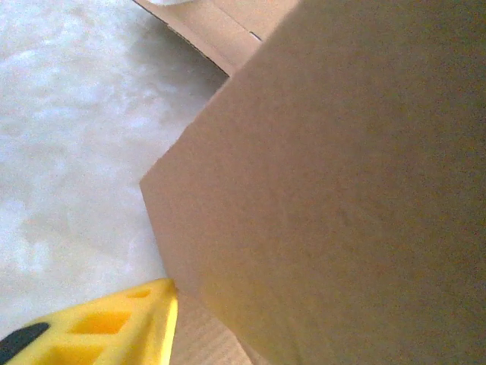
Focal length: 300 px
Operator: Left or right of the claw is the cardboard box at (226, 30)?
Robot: left
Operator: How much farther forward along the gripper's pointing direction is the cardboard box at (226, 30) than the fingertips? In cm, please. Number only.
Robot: 23
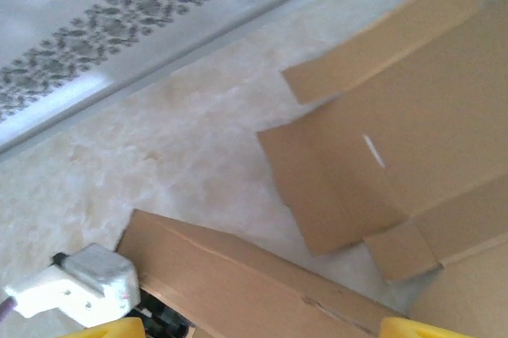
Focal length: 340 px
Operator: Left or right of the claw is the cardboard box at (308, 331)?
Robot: right
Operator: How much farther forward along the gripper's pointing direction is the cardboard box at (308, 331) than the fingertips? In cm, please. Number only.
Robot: 7
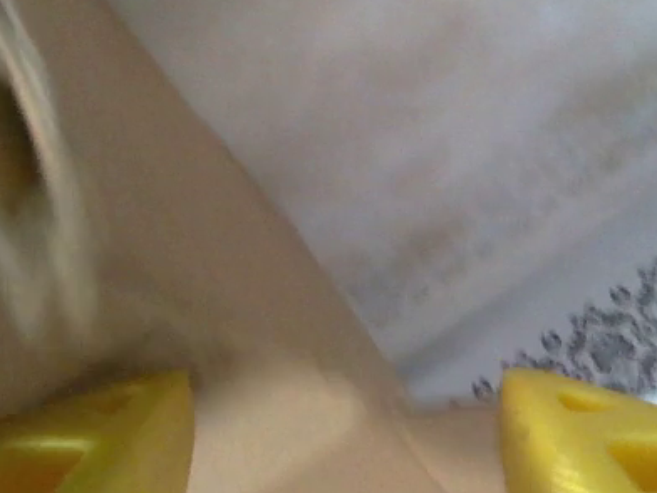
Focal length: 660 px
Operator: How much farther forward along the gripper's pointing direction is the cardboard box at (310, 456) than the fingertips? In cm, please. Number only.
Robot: 5
